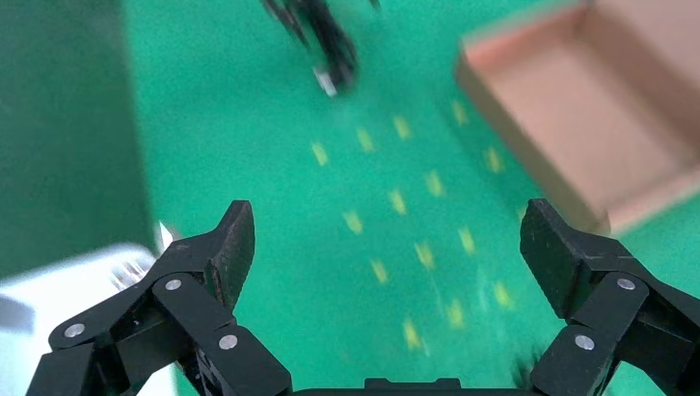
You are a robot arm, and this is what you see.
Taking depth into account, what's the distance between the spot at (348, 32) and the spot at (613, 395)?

43.7 cm

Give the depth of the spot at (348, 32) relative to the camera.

48.7 cm

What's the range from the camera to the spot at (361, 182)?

40.1 cm

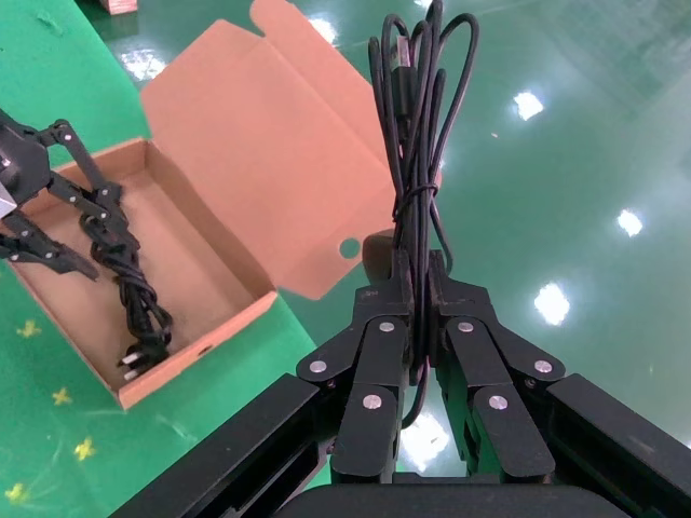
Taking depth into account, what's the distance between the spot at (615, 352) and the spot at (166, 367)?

69.2 cm

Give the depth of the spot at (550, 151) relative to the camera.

100.0 cm

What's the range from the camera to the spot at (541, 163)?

96.2 cm

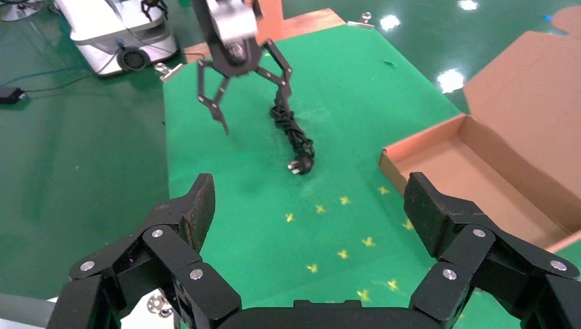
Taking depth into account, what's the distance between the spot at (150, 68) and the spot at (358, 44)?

159.7 cm

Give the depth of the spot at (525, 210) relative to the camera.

46.0 cm

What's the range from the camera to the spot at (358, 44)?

77.2 cm

